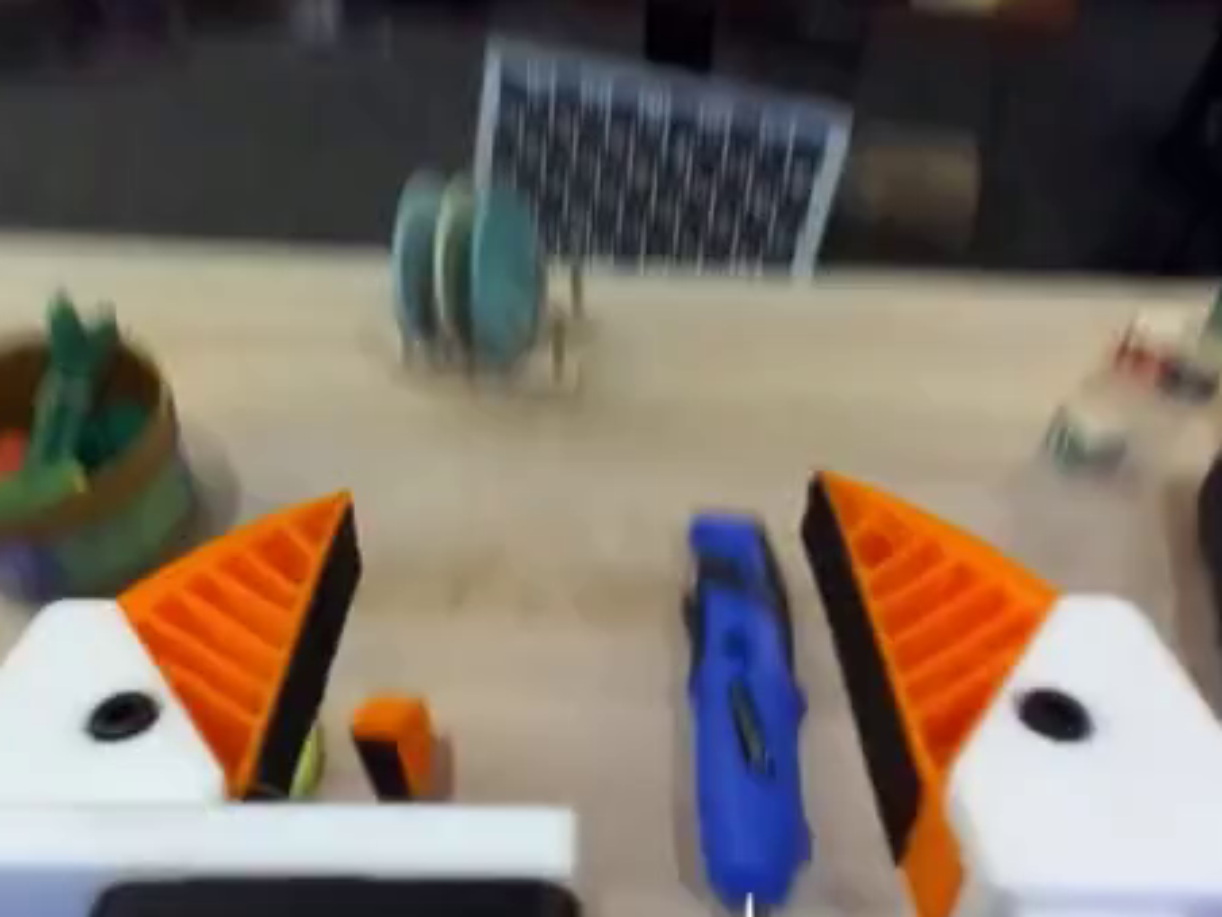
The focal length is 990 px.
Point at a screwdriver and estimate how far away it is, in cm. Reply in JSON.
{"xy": [744, 693], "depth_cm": 45.3}
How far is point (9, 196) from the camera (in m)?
2.535
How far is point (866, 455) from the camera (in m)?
0.610
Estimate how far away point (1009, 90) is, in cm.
272.6
